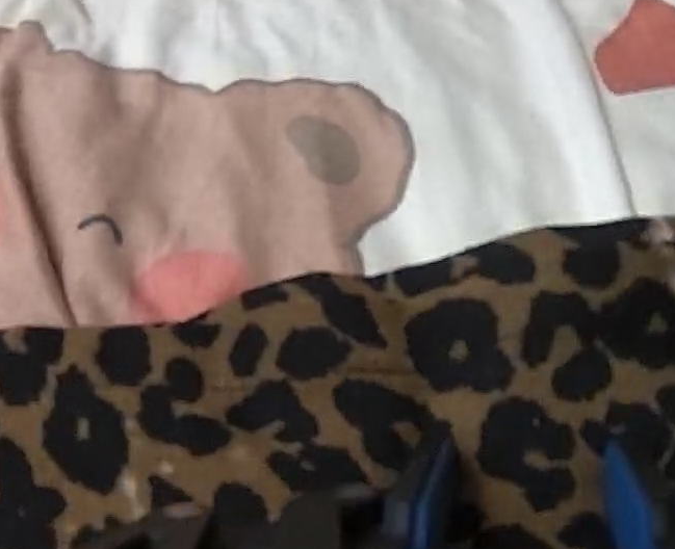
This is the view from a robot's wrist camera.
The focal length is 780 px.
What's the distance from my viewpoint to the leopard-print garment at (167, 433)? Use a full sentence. The distance from the camera to the leopard-print garment at (167, 433) is 0.159 metres.
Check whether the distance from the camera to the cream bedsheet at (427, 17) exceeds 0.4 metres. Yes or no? No.
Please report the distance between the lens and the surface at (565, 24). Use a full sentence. Measured from the camera, the surface at (565, 24) is 0.297 metres away.
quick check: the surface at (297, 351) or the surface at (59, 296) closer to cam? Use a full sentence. Of the surface at (297, 351) and the surface at (59, 296), the camera is closer to the surface at (297, 351).
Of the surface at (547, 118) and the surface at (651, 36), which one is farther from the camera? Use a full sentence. Comparing how far the surface at (651, 36) and the surface at (547, 118) are from the camera, the farther is the surface at (651, 36).
